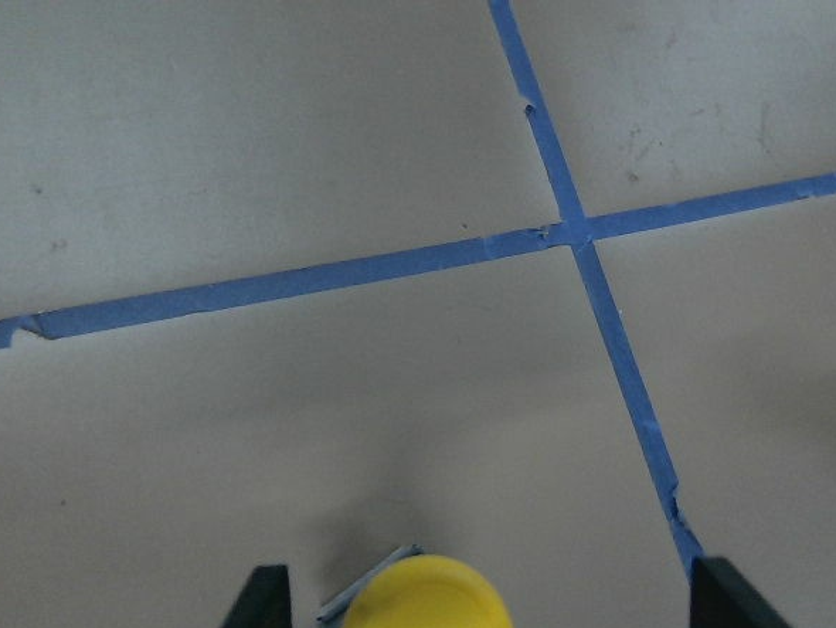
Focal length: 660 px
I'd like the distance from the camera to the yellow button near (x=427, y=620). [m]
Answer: 0.141 m
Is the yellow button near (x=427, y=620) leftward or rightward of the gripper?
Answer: left
